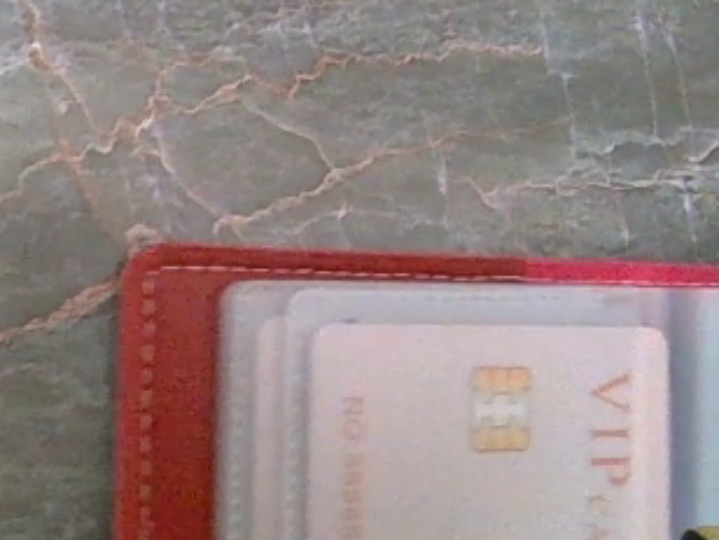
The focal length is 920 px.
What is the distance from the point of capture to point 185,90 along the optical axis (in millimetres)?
124

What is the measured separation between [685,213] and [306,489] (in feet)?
0.245

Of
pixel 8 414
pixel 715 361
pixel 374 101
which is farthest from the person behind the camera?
pixel 715 361

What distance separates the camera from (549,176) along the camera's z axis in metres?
0.146

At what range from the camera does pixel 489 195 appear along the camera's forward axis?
0.466 ft

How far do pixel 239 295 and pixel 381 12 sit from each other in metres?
0.047

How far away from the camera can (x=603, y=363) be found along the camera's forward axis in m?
0.148

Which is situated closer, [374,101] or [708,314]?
[374,101]

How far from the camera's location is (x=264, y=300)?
12.8cm

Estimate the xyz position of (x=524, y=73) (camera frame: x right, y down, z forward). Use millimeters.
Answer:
(24, -30, 145)

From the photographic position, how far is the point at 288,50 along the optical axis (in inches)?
5.13

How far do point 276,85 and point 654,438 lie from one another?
7.9cm

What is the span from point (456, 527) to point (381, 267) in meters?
0.039

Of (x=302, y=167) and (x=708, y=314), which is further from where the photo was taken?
(x=708, y=314)

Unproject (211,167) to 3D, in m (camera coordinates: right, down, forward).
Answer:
(-0.021, -0.014, 0.126)

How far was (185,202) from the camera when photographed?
12.4 cm

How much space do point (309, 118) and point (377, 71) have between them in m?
0.013

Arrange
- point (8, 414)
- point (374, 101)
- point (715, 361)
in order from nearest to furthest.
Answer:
1. point (8, 414)
2. point (374, 101)
3. point (715, 361)

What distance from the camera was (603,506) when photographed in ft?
0.483

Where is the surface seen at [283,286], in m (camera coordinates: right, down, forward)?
(-0.011, 0.002, 0.129)

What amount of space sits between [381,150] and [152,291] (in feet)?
0.129

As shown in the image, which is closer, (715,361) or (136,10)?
(136,10)

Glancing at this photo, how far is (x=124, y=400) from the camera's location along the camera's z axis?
0.121m
